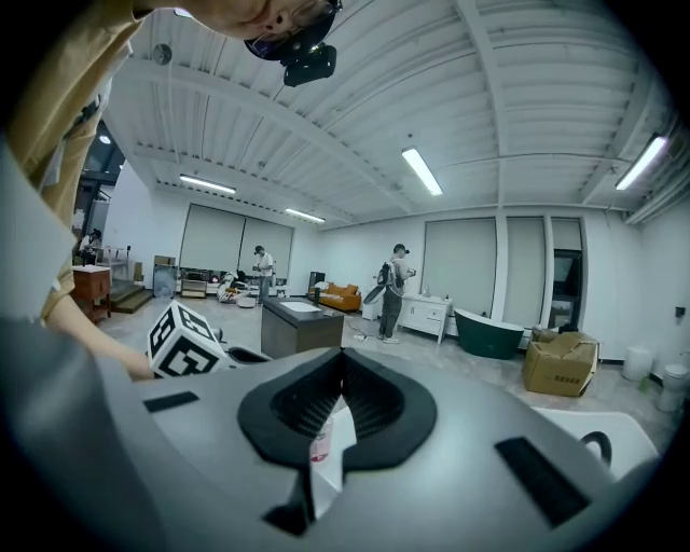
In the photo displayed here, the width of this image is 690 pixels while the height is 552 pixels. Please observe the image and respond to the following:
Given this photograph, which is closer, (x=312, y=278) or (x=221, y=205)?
(x=221, y=205)

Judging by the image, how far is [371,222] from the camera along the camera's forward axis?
4.43m

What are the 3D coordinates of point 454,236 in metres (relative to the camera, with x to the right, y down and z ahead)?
(2.280, -0.716, 3.017)

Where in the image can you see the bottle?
[320, 443]

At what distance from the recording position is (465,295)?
279.5 centimetres

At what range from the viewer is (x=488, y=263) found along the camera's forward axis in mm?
2537

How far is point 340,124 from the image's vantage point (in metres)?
1.53

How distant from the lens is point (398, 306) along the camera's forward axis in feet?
8.27

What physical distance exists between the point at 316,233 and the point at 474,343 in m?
5.43

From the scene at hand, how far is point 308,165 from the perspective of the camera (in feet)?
7.91

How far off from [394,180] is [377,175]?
363 mm

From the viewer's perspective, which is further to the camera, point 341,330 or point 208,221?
point 208,221

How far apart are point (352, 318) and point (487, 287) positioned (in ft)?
9.78

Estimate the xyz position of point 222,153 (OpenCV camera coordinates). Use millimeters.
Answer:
(-2030, -1935, 1957)

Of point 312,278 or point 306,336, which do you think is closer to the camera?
point 306,336

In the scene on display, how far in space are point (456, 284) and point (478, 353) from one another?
1.40m

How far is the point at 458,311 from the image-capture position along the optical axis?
8.135 ft

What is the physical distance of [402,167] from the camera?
2.19 meters
